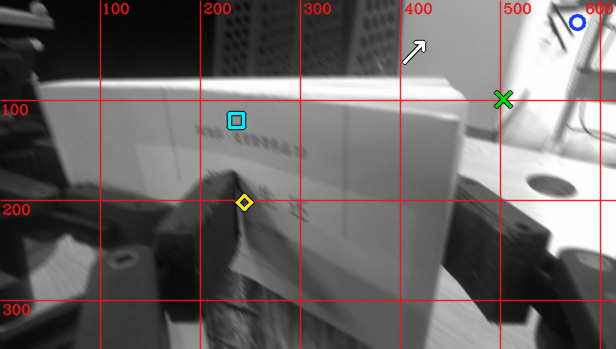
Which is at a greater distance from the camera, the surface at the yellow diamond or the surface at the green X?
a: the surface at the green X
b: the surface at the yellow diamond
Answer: a: the surface at the green X
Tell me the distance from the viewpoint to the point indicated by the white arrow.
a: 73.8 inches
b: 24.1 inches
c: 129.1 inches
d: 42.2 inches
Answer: a: 73.8 inches
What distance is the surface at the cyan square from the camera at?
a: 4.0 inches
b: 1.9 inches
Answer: a: 4.0 inches
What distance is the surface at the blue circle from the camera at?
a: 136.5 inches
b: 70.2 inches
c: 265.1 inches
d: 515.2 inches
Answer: a: 136.5 inches
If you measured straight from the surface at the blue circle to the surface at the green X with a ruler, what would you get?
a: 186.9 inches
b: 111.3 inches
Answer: b: 111.3 inches
